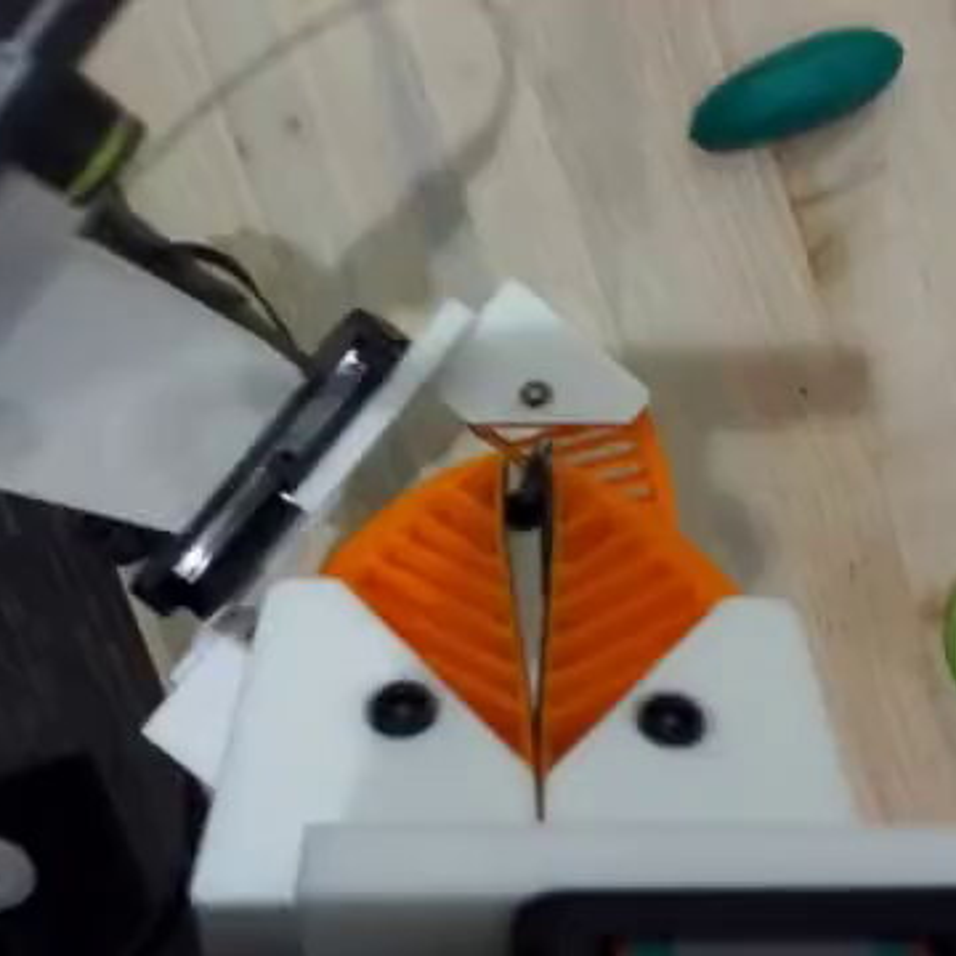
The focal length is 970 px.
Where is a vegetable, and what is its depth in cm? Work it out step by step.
Position in the image: (797, 86)
Edge pixels: (689, 134), (902, 45)
Size in the image = √((902 − 689)² + (134 − 45)²) = 231 px
Real size ≈ 9.3 cm
Distance from the camera = focal length × real size ÷ size in the image = 970 × 9.3 ÷ 231 = 39.1 cm
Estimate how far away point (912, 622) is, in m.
0.45
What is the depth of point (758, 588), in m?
0.46
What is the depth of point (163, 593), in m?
0.26
